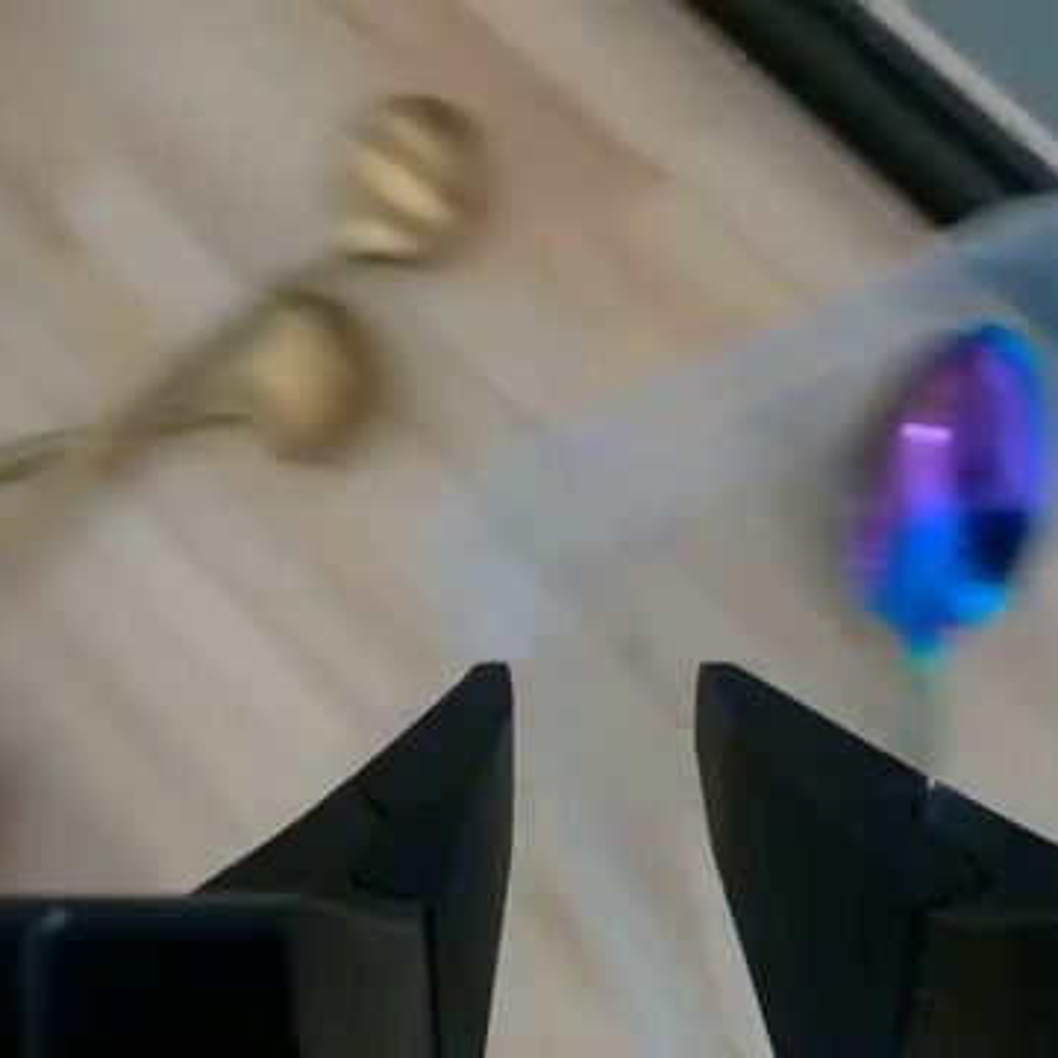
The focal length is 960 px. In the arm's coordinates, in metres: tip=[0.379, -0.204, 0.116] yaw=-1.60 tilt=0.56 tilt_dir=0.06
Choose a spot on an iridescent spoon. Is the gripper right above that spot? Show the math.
Iridescent spoon: pixel (956, 489)
Spot straight below the gripper: (599, 713)
Error right in the picture ≈ 0.072 m
Error up in the picture ≈ 0.045 m
Picture right, in the arm's axes = (cos(yaw), sin(yaw)) = (cos(-1.60), sin(-1.60)) = (-0.029, -1.000)
Picture up, in the arm's axes = (-sin(yaw), cos(yaw)) = (1.000, -0.029)
Move = error right · picture right + error up · picture up = 0.072 · (-0.029, -1.000) + 0.045 · (1.000, -0.029) = (0.043, -0.073) m
New position = tip + move = (0.379, -0.204) + (0.043, -0.073) = (0.422, -0.277) m
Length of the move = √(0.043² + (-0.073)²) = 0.085 m
Lined up (within 0.02 m)? 0.085 ≥ 0.02, so no
